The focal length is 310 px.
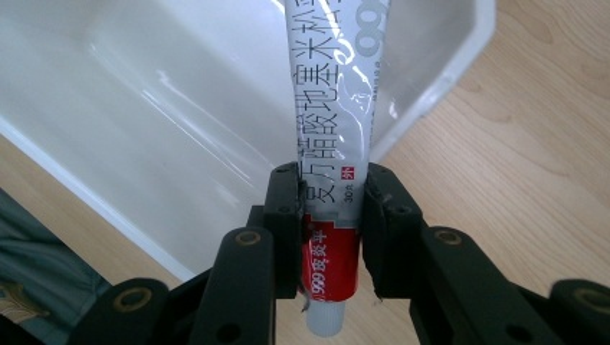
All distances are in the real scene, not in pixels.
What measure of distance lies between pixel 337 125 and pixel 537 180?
238 mm

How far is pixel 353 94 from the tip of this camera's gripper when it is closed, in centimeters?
4.2

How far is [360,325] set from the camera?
280 millimetres

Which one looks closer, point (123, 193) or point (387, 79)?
point (123, 193)

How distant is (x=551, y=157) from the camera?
0.790 feet

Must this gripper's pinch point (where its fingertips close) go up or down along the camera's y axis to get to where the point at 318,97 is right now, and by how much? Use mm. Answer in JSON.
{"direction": "up", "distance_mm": 26}

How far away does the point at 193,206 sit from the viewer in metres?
0.226

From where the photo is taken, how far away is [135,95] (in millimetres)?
259

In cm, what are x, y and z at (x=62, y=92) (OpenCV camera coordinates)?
(-15.7, -5.2, 20.1)

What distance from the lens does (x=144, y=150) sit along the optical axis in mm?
226

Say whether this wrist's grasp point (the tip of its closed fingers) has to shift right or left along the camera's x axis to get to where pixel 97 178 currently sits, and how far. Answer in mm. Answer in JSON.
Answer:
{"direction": "left", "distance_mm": 119}

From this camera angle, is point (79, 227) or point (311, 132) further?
point (79, 227)

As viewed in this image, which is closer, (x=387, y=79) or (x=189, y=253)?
(x=189, y=253)

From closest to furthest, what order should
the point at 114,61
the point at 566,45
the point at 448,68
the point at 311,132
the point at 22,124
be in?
the point at 311,132
the point at 448,68
the point at 22,124
the point at 566,45
the point at 114,61

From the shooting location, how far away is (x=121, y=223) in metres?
0.158

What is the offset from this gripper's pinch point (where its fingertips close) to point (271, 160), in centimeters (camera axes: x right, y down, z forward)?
(-3.6, -1.6, 14.8)

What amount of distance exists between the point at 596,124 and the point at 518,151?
0.186ft

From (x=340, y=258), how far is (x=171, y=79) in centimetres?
22.3

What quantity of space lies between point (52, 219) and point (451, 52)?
35.5 cm

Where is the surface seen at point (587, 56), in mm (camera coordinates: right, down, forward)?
(206, -84, 227)

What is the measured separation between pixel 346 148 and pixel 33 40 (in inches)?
9.85

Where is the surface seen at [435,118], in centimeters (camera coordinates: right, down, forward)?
(10.2, -4.2, 24.4)

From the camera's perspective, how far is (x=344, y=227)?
3.74 inches

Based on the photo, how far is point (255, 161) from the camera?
0.859ft

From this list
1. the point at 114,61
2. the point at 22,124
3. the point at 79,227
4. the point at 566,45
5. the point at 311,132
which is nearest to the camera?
the point at 311,132

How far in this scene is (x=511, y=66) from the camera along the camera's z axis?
0.762 ft

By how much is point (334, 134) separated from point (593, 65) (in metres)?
0.257
